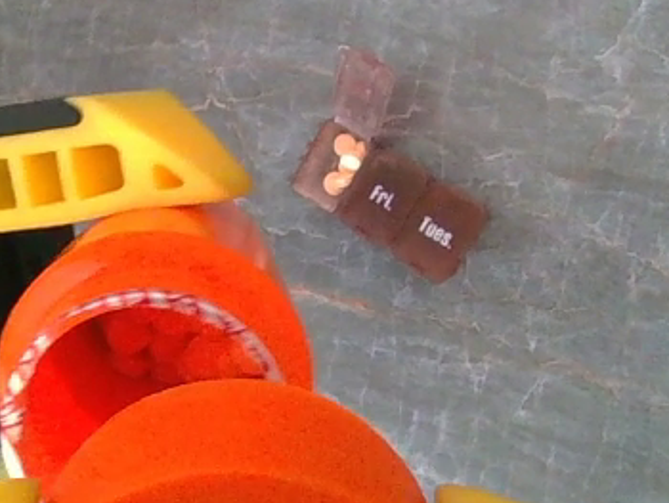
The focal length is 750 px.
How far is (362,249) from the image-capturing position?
1.192 feet

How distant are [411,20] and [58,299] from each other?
0.906 feet

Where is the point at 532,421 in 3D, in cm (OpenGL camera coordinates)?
(8.7, -7.6, -34.4)

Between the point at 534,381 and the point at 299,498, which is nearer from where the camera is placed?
the point at 299,498

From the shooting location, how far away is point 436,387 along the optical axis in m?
0.357

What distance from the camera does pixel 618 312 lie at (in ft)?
1.081

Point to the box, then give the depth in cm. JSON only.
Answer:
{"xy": [392, 196], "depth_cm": 33.3}

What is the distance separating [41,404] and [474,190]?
262 millimetres

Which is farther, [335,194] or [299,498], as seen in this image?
[335,194]

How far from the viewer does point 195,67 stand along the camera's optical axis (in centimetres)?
38.5

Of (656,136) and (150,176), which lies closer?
(150,176)

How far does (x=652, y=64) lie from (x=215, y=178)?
0.236 metres

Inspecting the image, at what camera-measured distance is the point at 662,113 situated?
1.045 feet

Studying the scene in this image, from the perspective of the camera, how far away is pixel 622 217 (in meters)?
0.326

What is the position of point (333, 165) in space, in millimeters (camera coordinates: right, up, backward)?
(-1, 40, -347)

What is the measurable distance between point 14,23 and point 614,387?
1.227 ft

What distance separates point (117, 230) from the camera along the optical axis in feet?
0.409

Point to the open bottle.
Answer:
[150,345]

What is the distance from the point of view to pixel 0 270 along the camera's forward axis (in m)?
0.189
